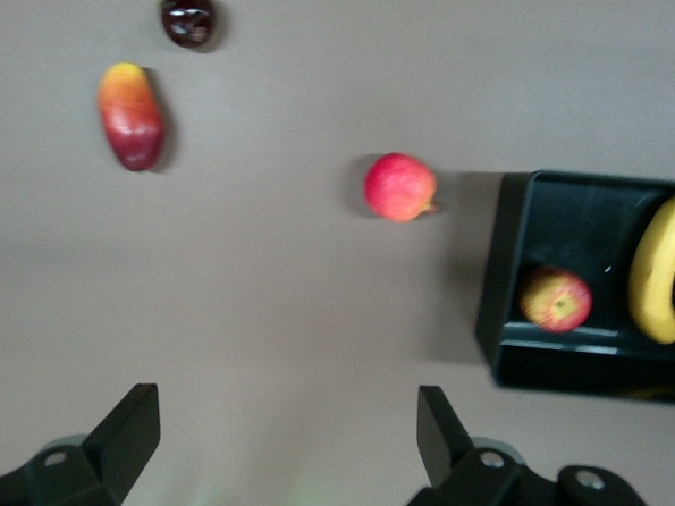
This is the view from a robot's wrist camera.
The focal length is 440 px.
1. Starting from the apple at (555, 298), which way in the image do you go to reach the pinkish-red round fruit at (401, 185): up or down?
up
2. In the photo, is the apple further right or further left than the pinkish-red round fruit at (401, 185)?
right
